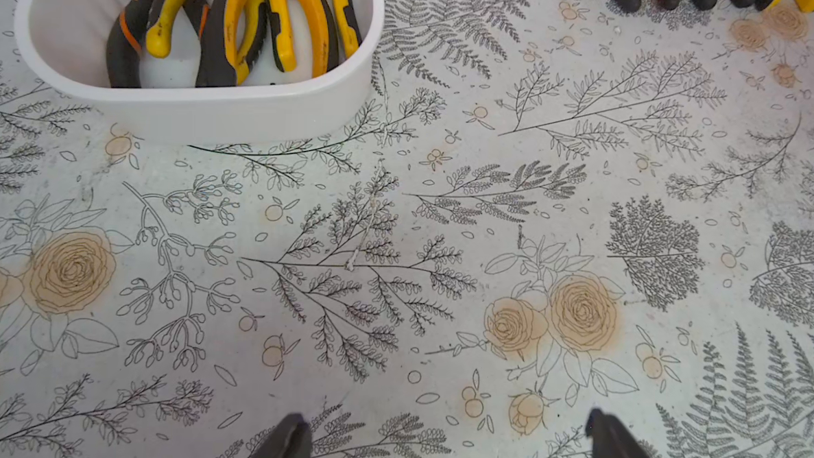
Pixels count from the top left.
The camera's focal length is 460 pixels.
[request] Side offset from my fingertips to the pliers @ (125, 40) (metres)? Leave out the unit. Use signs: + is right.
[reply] -0.180
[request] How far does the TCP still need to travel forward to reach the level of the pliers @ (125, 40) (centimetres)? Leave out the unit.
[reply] 18.6
